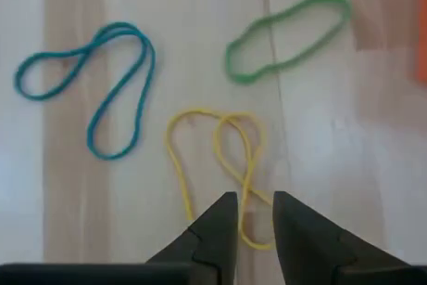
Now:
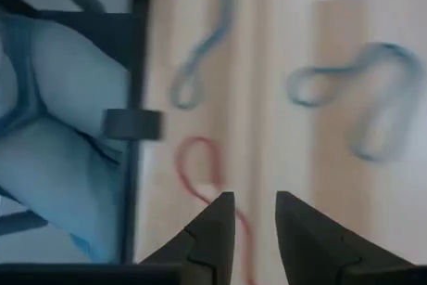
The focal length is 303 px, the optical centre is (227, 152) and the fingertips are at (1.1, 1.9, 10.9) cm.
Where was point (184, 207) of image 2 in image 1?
out of view
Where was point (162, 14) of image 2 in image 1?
out of view
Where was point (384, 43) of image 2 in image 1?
[119, 22]
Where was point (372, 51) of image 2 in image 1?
[106, 32]
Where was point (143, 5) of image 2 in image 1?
out of view
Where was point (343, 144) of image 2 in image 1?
[78, 141]
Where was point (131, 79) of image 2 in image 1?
out of view
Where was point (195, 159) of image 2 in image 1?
out of view
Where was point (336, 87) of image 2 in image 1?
[69, 75]
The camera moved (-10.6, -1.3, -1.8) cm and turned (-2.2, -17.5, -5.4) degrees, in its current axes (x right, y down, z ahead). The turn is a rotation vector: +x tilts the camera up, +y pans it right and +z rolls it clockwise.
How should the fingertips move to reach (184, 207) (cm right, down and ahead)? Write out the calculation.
Match in image 1: out of view, so can't triangulate
Depth ~ 24.0 cm
Right of the camera = (x - centre x) * depth / focal length = (184 - 227) * 24.0 / 303 = -3.4 cm
Down from the camera = (y - centre y) * depth / focal length = (207 - 152) * 24.0 / 303 = 4.4 cm
Offset = (right, down, depth) - fingertips = (-3.4, 4.4, 24.0) - (1.1, 1.9, 10.9) = (-4.5, 2.5, 13.1) cm
Would the fingertips close on that exact spot? no
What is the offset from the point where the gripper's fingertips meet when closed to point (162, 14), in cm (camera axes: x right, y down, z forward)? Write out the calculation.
Match in image 1: out of view, so can't triangulate
Depth ~ 26.8 cm
Right of the camera = (x - centre x) * depth / focal length = (162 - 227) * 26.8 / 303 = -5.7 cm
Down from the camera = (y - centre y) * depth / focal length = (14 - 152) * 26.8 / 303 = -12.2 cm
Offset = (right, down, depth) - fingertips = (-5.7, -12.2, 26.8) - (1.1, 1.9, 10.9) = (-6.8, -14.1, 15.9) cm
Would the fingertips close on that exact spot? no
